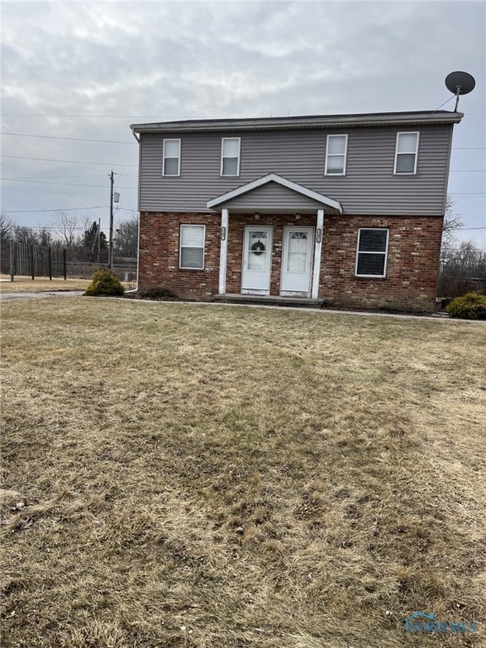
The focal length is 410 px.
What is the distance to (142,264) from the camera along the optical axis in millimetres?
14578

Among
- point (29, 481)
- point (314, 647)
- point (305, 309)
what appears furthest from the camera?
point (305, 309)

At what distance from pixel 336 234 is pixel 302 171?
2.35 m

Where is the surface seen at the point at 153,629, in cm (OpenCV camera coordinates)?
(-35, 120, 160)

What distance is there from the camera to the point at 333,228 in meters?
12.9

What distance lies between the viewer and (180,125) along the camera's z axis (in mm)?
13727

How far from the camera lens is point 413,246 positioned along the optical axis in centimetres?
1237

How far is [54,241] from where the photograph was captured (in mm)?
48438

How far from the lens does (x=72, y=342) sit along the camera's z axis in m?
5.89

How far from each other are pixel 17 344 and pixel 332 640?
5.40m

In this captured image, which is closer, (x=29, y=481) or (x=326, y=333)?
(x=29, y=481)

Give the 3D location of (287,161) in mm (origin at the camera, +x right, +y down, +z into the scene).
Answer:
(1443, -5290, 13258)

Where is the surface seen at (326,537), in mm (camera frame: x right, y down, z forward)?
(447, 1152, 2191)

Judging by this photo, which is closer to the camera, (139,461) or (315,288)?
(139,461)

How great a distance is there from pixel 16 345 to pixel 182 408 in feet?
10.4

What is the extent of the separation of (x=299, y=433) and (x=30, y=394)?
2.53m

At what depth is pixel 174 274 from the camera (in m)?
14.3

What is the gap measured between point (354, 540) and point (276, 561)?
469mm

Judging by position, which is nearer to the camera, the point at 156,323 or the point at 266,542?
the point at 266,542

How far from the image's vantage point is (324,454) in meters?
3.08

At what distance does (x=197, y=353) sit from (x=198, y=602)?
156 inches

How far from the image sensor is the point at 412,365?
5590 mm

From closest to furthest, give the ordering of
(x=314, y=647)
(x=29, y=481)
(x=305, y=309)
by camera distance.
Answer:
1. (x=314, y=647)
2. (x=29, y=481)
3. (x=305, y=309)
